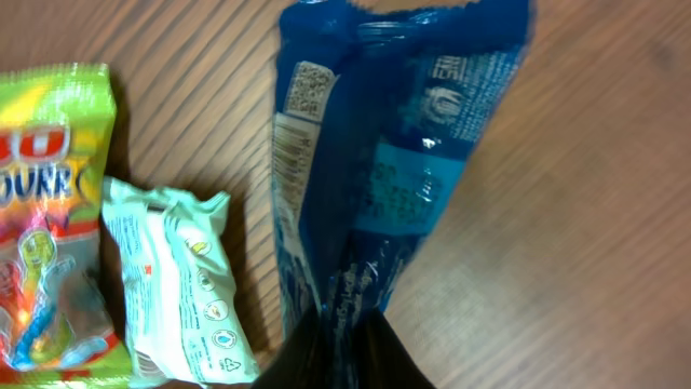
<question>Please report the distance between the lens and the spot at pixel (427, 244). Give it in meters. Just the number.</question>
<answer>0.209</answer>
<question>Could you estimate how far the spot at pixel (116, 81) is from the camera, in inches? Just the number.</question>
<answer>7.5</answer>
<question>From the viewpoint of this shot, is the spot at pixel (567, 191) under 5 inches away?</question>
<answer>nope</answer>
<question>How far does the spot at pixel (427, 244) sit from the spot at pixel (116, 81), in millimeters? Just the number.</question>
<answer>199</answer>
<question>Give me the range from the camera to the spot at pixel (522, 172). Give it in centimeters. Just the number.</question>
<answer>20.1</answer>
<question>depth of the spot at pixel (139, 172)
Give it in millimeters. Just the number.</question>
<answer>201</answer>
